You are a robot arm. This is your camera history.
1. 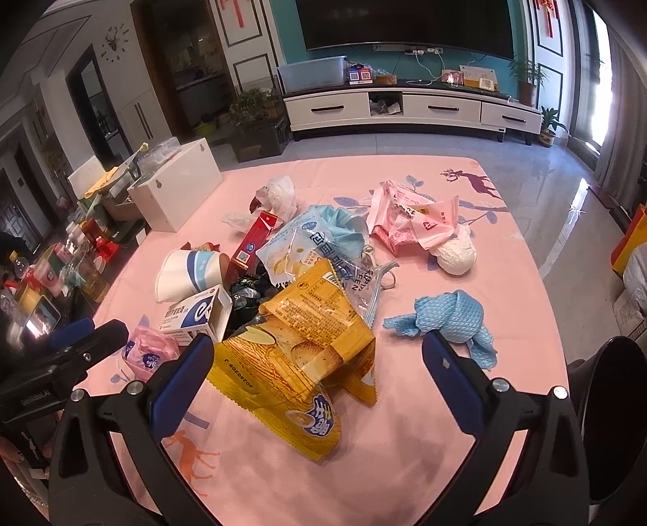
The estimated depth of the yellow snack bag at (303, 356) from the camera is 5.3 inches.
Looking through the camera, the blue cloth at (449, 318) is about 7.4 inches away.
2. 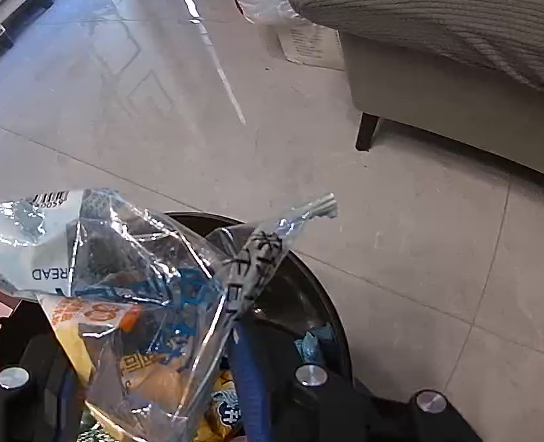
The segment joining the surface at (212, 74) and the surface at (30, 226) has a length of 38.9 inches.
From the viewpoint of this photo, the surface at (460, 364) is 21.1 inches away.
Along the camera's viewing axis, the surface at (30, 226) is 3.7 inches out.
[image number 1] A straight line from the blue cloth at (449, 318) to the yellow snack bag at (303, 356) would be 5.2 inches long.
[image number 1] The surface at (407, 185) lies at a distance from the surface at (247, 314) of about 12.7 inches.
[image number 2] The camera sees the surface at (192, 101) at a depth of 37.9 inches.
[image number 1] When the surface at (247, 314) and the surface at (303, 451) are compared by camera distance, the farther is the surface at (247, 314).
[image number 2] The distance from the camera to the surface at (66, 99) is 44.4 inches.
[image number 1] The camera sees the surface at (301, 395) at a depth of 4.7 inches.
